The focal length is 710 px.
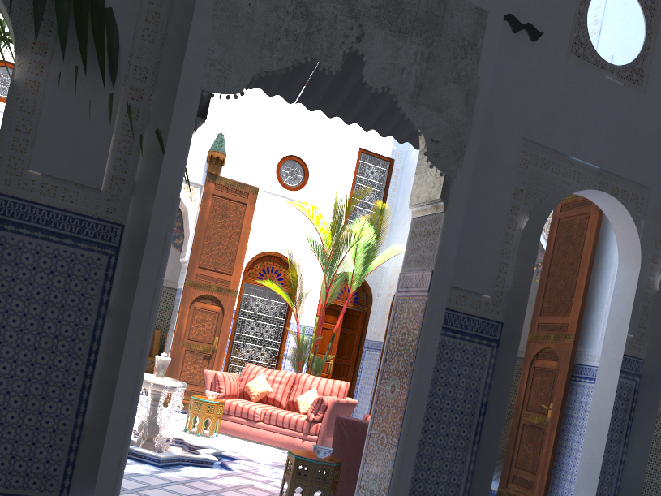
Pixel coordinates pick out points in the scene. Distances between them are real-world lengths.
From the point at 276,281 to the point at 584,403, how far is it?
3.44 m

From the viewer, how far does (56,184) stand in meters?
2.66

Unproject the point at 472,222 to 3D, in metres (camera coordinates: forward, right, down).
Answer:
(3.39, 0.67, -0.11)

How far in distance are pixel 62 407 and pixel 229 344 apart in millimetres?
5019

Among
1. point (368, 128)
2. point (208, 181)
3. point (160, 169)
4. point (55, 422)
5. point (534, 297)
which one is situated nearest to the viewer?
point (55, 422)

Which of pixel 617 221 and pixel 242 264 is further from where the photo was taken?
pixel 242 264

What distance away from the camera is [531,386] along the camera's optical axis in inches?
216

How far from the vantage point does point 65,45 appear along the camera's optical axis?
260 cm

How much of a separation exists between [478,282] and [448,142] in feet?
2.39

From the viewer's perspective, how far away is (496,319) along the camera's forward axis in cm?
342

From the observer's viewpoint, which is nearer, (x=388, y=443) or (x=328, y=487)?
(x=388, y=443)

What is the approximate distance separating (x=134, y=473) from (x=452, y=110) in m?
2.57

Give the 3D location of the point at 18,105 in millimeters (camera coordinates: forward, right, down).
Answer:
(2635, -1115, -499)

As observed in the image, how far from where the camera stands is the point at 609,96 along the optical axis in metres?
3.77

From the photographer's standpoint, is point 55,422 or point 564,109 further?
point 564,109

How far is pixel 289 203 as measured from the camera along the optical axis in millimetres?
7311

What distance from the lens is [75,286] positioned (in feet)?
8.72

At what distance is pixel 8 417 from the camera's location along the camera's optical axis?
8.29 ft

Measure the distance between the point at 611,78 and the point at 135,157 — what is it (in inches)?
96.4

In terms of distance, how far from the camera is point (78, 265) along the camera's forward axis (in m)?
2.67

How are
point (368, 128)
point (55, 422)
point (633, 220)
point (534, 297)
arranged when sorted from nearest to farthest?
point (55, 422)
point (633, 220)
point (368, 128)
point (534, 297)

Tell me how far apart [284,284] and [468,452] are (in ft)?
15.7

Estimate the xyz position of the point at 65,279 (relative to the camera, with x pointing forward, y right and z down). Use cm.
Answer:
(265, -98, 12)
